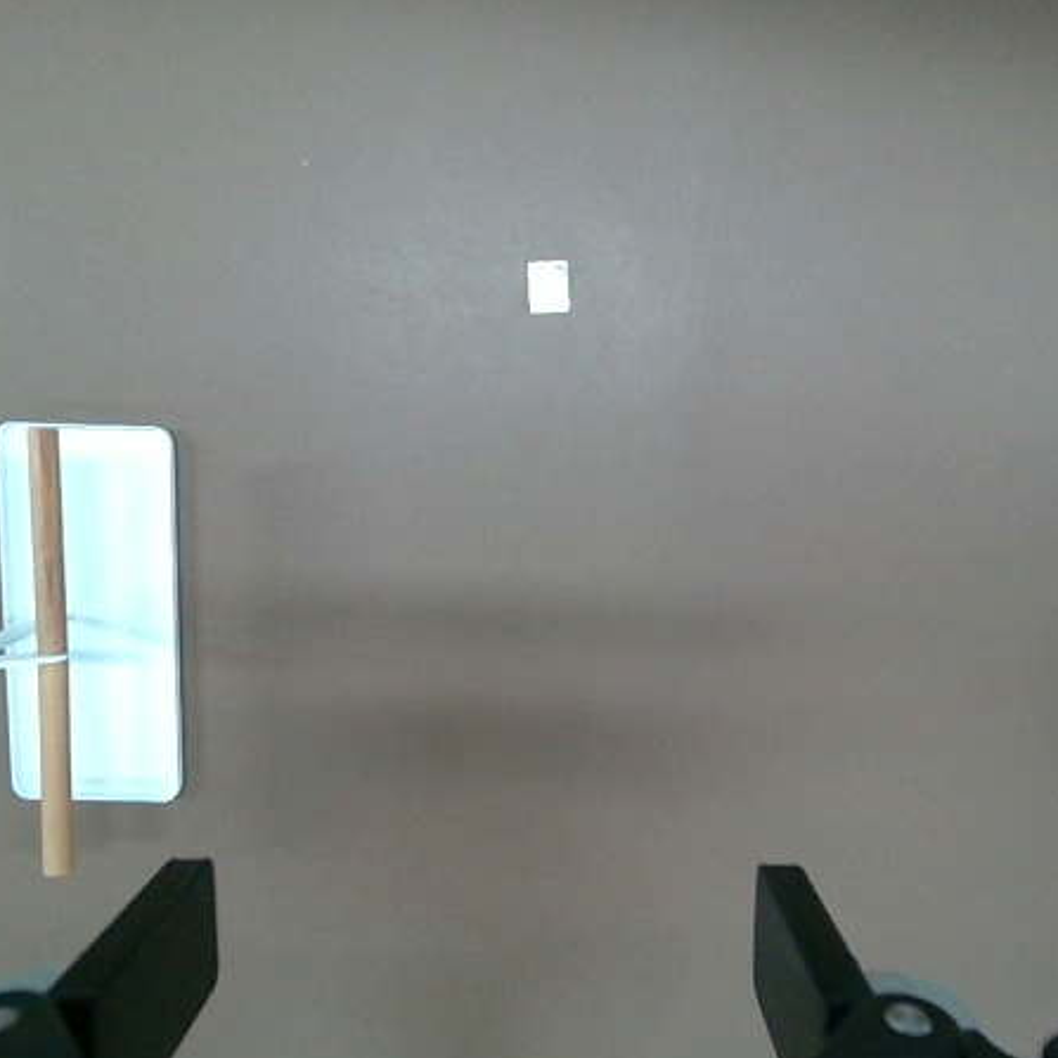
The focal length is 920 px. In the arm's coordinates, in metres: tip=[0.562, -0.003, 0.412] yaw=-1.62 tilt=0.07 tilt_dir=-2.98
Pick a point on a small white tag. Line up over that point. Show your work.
Small white tag: pixel (552, 287)
Going straight down, the gripper lands at: (520, 529)
Error right in the picture ~ 0.022 m
Error up in the picture ~ 0.147 m
Picture right, in the arm's axes = (cos(yaw), sin(yaw)) = (cos(-1.62), sin(-1.62)) = (-0.049, -0.999)
Picture up, in the arm's axes = (-sin(yaw), cos(yaw)) = (0.999, -0.049)
Move = error right * picture right + error up * picture up = 0.022 * (-0.049, -0.999) + 0.147 * (0.999, -0.049) = (0.146, -0.029) m
New position = tip + move = (0.562, -0.003) + (0.146, -0.029) = (0.708, -0.032) m
Distance to move = sqrt(0.146**2 + (-0.029)**2) = 0.149 m
Lined up to begin with (within 0.02 m)? 0.149 >= 0.02, so no
